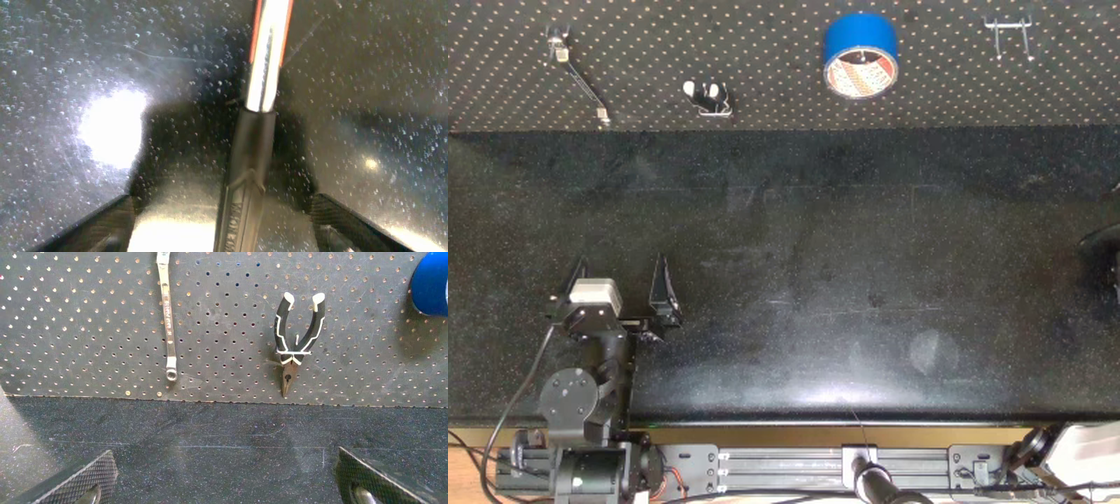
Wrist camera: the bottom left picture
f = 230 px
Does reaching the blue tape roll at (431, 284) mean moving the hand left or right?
right

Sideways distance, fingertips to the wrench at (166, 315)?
left: 88 mm

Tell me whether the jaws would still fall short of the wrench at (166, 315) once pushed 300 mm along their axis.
no

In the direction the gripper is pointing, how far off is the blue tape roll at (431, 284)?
253 mm

